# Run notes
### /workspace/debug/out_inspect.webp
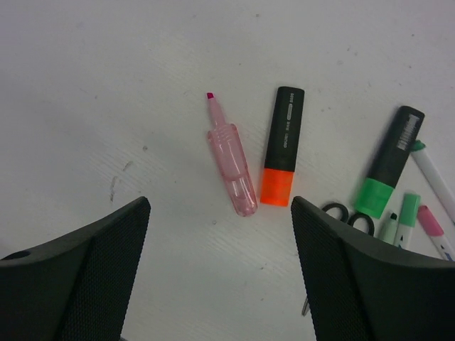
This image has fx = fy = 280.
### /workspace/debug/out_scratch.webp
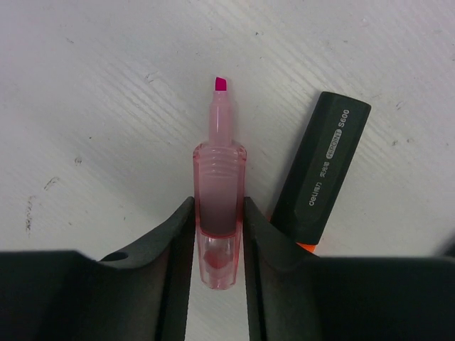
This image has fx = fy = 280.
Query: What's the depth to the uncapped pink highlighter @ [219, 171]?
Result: approximately 5.3 in
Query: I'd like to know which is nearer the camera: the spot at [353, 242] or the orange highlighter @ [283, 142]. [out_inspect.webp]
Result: the spot at [353, 242]
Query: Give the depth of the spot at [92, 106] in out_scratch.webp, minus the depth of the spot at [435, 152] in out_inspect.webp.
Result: -4.8 in
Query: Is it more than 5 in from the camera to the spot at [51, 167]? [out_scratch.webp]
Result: yes
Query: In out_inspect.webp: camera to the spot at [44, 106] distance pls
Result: approximately 9.5 in
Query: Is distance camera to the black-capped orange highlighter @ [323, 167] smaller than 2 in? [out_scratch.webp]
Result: no
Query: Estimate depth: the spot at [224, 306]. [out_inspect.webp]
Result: approximately 10.5 in
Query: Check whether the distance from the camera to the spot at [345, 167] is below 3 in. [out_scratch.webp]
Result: no
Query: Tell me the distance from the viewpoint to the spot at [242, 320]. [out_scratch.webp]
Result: approximately 6.9 in
